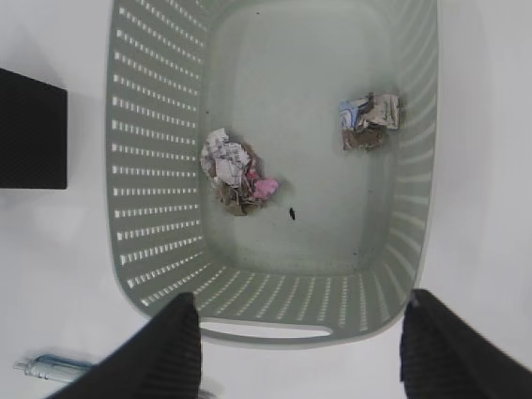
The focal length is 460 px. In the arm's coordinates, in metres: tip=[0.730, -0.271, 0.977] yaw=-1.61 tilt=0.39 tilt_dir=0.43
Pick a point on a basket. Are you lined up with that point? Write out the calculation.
Basket: pixel (151, 188)
Where the gripper would land: (344, 225)
Offset right in the picture ≈ -0.106 m
Offset up in the picture ≈ 0.025 m
Picture right, in the arm's axes = (cos(yaw), sin(yaw)) = (cos(-1.61), sin(-1.61)) = (-0.039, -0.999)
Picture up, in the arm's axes = (-sin(yaw), cos(yaw)) = (0.999, -0.039)
Move = offset right × picture right + offset up × picture up = -0.106 × (-0.039, -0.999) + 0.025 × (0.999, -0.039) = (0.029, 0.105) m
New position = tip + move = (0.730, -0.271) + (0.029, 0.105) = (0.759, -0.166) m
Length of the move = √(0.029² + 0.105²) = 0.109 m
Lined up (within 0.02 m)? 0.109 ≥ 0.02, so no
